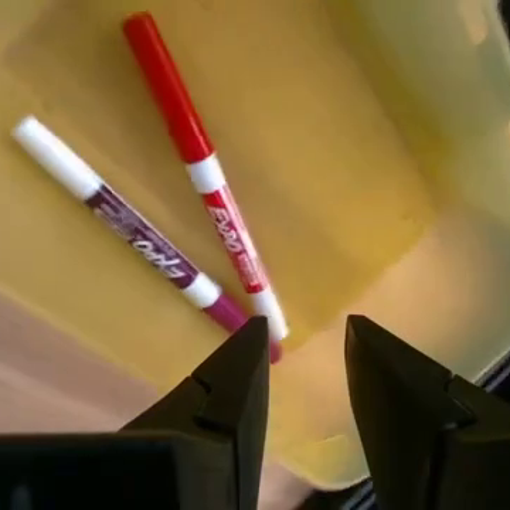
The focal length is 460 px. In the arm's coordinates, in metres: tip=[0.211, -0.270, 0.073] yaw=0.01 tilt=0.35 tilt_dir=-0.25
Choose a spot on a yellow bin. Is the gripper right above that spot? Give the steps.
Yellow bin: pixel (361, 94)
Going straight down, the gripper lands at: (223, 219)
Error right in the picture ≈ 0.060 m
Error up in the picture ≈ 0.042 m
Picture right, in the arm's axes = (cos(yaw), sin(yaw)) = (cos(0.01), sin(0.01)) = (1.000, 0.010)
Picture up, in the arm's axes = (-sin(yaw), cos(yaw)) = (-0.010, 1.000)
Move = error right × picture right + error up × picture up = 0.060 × (1.000, 0.010) + 0.042 × (-0.010, 1.000) = (0.060, 0.043) m
Goal = tip + move = (0.211, -0.270) + (0.060, 0.043) = (0.271, -0.227) m
Distance to move = √(0.060² + 0.043²) = 0.074 m
Lined up (within 0.02 m)? 0.074 ≥ 0.02, so no
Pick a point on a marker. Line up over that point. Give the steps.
Marker: pixel (140, 30)
Going straight down, the gripper lands at: (223, 219)
Error right in the picture ≈ -0.024 m
Error up in the picture ≈ 0.064 m
Picture right, in the arm's axes = (cos(yaw), sin(yaw)) = (cos(0.01), sin(0.01)) = (1.000, 0.010)
Picture up, in the arm's axes = (-sin(yaw), cos(yaw)) = (-0.010, 1.000)
Move = error right × picture right + error up × picture up = -0.024 × (1.000, 0.010) + 0.064 × (-0.010, 1.000) = (-0.025, 0.064) m
Goal = tip + move = (0.211, -0.270) + (-0.025, 0.064) = (0.186, -0.206) m
Distance to move = √((-0.025)² + 0.064²) = 0.069 m
Already lined up (within 0.02 m)? 0.069 ≥ 0.02, so no
